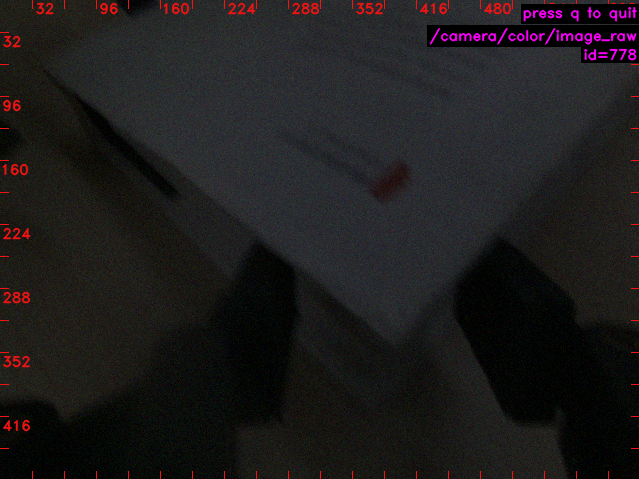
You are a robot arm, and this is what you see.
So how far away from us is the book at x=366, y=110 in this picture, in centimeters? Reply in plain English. Approximately 8.8 centimetres.
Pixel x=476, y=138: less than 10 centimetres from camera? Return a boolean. true
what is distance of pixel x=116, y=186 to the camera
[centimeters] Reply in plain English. Maybe 16.3 centimetres.
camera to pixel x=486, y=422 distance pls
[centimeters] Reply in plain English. Its depth is about 11.8 centimetres.
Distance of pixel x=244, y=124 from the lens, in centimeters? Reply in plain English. Estimated at 9.2 centimetres.
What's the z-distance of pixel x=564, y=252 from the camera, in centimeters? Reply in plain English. 14.3 centimetres, roughly.
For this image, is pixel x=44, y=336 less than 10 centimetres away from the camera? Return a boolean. false
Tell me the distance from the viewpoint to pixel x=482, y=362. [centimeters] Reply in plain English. About 8.5 centimetres.
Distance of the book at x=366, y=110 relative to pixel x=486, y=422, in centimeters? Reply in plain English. 9.0 centimetres or so.
